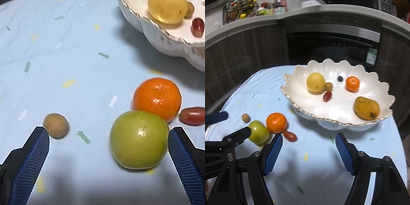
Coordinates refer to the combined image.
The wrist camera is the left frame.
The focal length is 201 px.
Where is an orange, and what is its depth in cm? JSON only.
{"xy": [157, 99], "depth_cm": 16.9}
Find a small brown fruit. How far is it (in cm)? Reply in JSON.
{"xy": [56, 125], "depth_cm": 17.1}
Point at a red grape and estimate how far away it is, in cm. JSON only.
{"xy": [195, 116], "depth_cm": 17.6}
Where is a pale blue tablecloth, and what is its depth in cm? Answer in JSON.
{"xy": [33, 58], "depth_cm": 25.2}
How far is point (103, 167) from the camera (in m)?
0.160
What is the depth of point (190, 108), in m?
0.181
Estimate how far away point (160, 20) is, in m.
0.261
